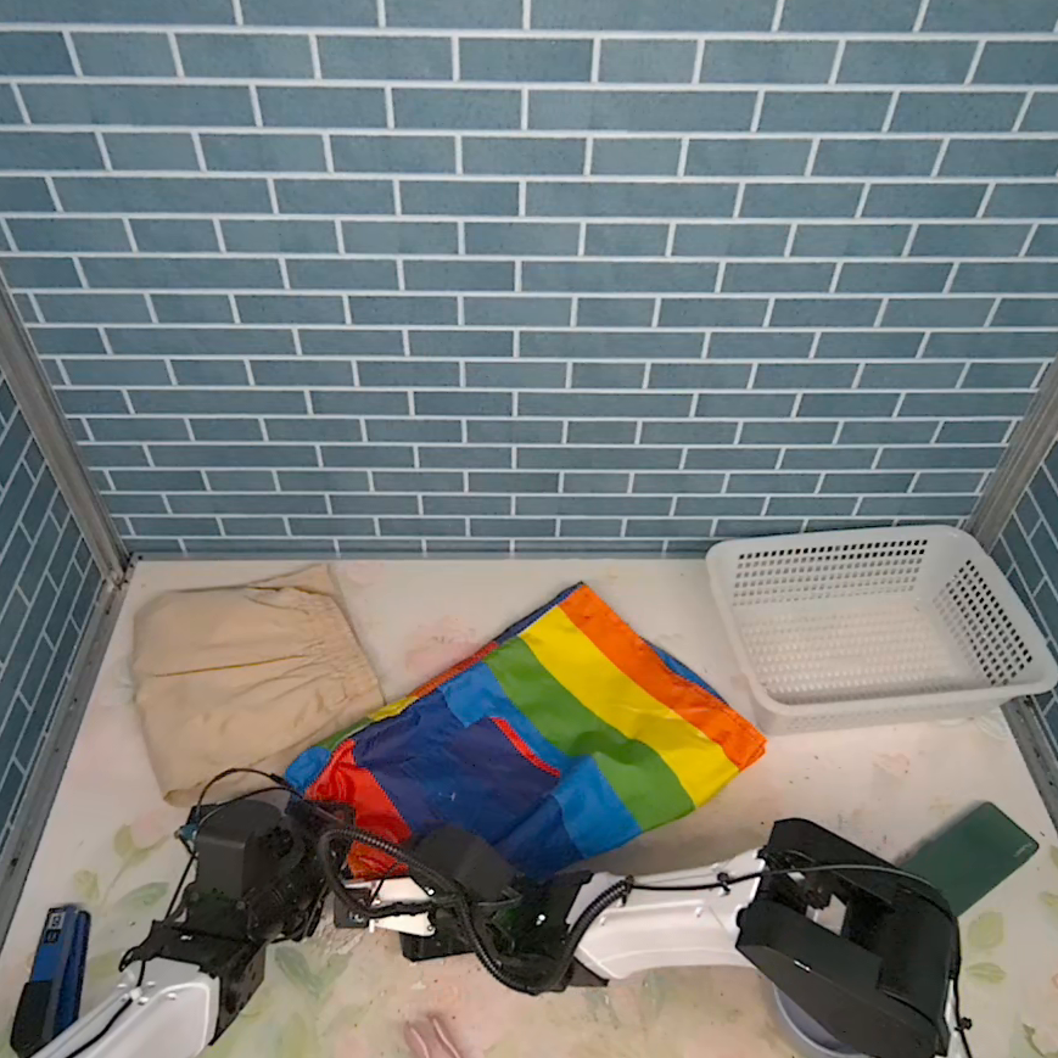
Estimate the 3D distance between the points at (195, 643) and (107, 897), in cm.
32.3
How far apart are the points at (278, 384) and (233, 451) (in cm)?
12.7
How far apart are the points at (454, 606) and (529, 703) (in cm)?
18.3
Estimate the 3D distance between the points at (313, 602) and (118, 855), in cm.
36.5
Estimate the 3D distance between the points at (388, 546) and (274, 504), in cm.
16.6
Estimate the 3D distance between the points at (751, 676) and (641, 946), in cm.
44.8
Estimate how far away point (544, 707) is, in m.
1.073
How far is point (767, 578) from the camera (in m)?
1.149
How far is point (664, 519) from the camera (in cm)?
123.8
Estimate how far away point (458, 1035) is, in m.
0.838
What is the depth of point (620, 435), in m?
1.122
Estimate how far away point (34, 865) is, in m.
0.946
